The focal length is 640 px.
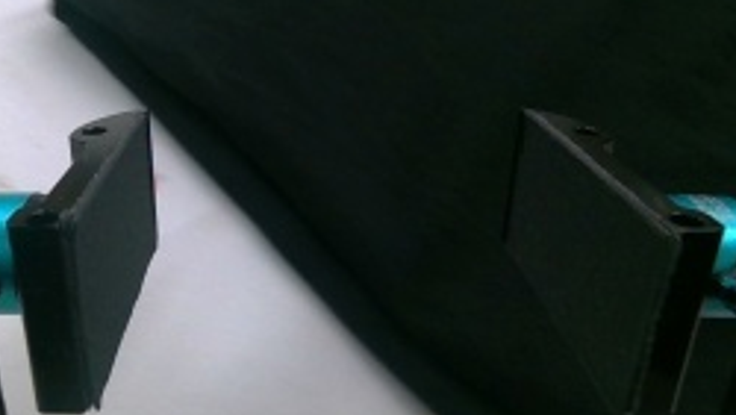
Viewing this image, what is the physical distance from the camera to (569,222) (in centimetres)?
9.6

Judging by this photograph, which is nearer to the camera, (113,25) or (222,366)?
(222,366)

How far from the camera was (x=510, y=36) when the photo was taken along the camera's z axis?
20.0 cm

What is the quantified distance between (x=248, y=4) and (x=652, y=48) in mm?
126

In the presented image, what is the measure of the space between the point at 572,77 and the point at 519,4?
0.103 ft

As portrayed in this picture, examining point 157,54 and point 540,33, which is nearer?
point 157,54

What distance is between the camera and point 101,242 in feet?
0.265

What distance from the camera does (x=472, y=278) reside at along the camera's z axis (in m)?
0.155

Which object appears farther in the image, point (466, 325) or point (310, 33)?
point (310, 33)

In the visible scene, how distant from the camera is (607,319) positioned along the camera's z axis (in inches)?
3.44

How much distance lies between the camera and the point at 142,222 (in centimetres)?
10.5

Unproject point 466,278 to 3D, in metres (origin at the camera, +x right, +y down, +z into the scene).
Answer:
(0.022, 0.016, 0.155)

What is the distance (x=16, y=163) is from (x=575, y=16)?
17.5 centimetres

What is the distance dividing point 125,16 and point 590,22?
14.4 cm

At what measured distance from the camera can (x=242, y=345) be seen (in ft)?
0.473

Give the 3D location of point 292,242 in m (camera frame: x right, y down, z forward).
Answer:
(-0.019, 0.009, 0.158)

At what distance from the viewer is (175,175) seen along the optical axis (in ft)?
0.549
